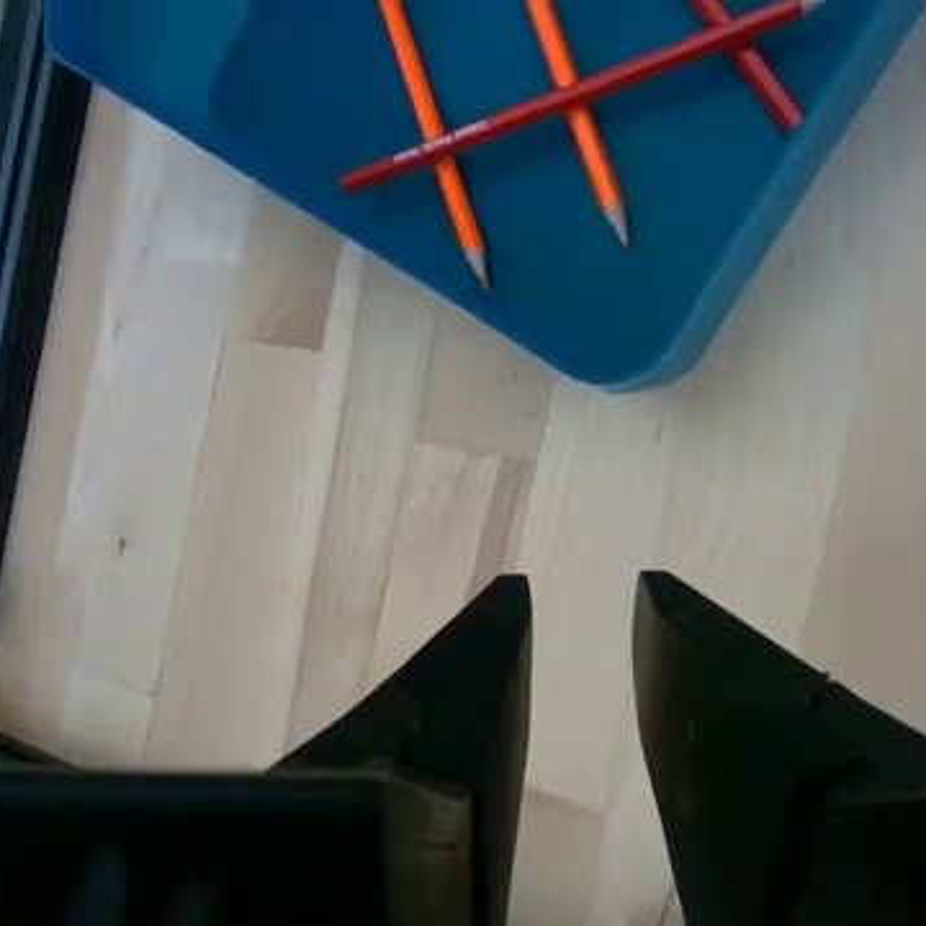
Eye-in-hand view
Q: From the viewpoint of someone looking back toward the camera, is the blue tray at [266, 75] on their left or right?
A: Right
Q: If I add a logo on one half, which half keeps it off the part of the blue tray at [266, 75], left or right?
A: Right
